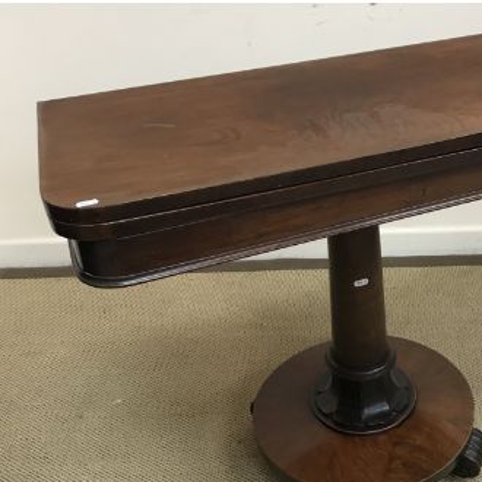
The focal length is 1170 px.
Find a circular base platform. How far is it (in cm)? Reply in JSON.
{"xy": [373, 452], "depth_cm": 215.0}
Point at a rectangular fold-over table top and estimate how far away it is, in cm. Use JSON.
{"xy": [314, 121], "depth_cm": 184.8}
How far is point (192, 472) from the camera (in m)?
2.25
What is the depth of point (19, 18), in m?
2.58
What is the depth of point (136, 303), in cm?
278.2
